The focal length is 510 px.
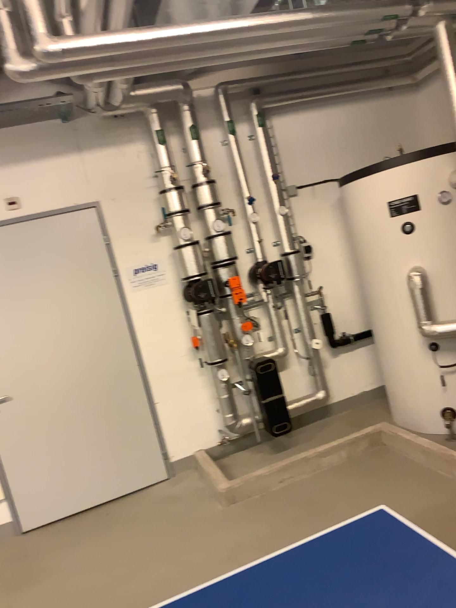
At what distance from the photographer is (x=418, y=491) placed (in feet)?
9.62

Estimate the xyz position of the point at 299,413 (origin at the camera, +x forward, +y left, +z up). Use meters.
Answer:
(4.45, -0.64, -1.02)

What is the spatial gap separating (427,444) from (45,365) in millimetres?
2779

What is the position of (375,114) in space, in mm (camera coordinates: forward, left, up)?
(4508, -1323, 1634)

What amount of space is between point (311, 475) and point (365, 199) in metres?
1.96

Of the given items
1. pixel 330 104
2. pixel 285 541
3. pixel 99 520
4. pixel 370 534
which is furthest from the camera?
pixel 330 104

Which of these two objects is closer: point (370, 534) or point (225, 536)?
point (370, 534)

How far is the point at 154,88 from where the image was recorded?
3.50 meters

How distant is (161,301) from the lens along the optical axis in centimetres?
402

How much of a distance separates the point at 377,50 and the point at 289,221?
1613mm

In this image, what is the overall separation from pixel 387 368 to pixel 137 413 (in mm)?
1999

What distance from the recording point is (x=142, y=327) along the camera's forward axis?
13.0 ft

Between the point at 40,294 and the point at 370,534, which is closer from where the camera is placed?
the point at 370,534

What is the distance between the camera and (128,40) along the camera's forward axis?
7.95ft

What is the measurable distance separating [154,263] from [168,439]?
1403 millimetres

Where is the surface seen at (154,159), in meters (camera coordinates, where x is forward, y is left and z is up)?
(3.98, 0.57, 1.09)

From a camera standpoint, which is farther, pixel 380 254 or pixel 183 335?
pixel 183 335

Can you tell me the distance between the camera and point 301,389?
439cm

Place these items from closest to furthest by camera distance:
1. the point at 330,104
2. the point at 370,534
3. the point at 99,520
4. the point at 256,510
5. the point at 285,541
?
1. the point at 370,534
2. the point at 285,541
3. the point at 256,510
4. the point at 99,520
5. the point at 330,104

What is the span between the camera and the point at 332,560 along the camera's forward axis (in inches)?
52.8

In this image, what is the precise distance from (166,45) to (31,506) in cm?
323

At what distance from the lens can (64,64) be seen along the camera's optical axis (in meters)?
2.44

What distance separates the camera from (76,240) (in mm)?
3812
